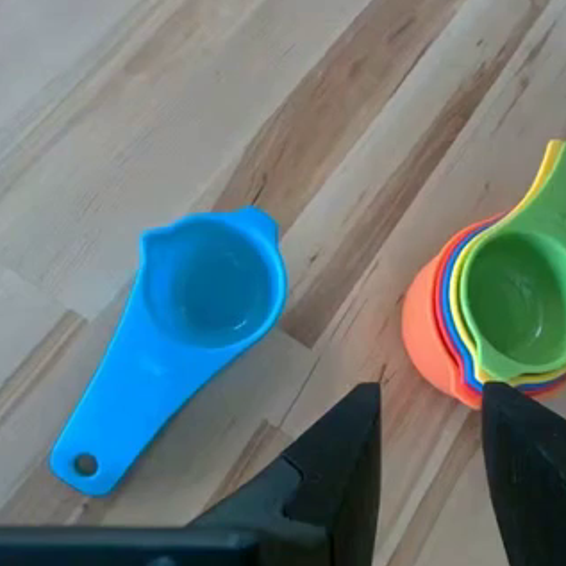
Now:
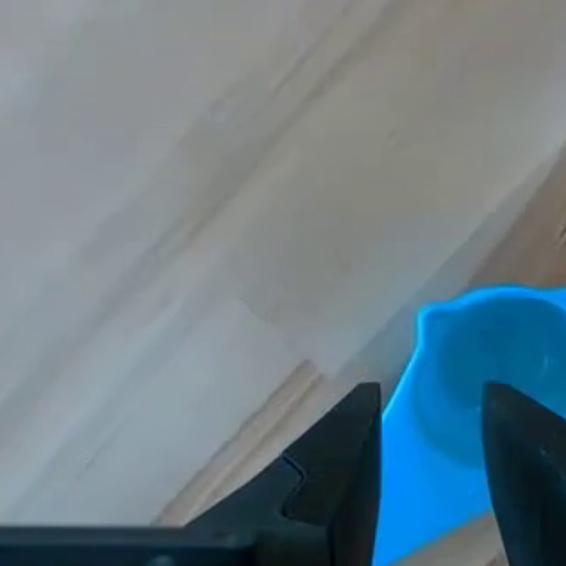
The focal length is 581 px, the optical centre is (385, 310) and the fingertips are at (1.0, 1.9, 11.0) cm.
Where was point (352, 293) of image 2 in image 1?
[101, 257]
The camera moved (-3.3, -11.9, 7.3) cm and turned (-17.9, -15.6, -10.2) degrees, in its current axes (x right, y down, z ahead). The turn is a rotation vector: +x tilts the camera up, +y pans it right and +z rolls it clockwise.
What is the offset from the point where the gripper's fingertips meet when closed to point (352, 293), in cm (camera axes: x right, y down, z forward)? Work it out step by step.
Same point in image 1: (101, 257)
Lens distortion: small
Without the rotation = (101, 257) rotated by (17.9, 15.6, 10.2) degrees = (292, 38)
Disparity in y = 38 − 293 = -255 px
Pixels from centre = 38 − 310 = -272 px
Depth = (focal length × move down − pixels from centre × move ahead) / disparity = (581 × (-11.9) − (-272) × 7.3) / (-255) = (-6913.9 − (-1985.6)) / (-255) = -4928.3 / (-255) = 19.3 cm
Right of the camera = (x − centre x) × depth / focal length = (352 − 385) × 19.3 / 581 = -1.1 cm
Down from the camera = (y − centre y) × depth / focal length = (293 − 310) × 19.3 / 581 = -0.6 cm
Offset = (right, down, depth) − fingertips = (-1.1, -0.6, 19.3) − (1.0, 1.9, 11.0) = (-2.1, -2.5, 8.3) cm
Between the fingers? no
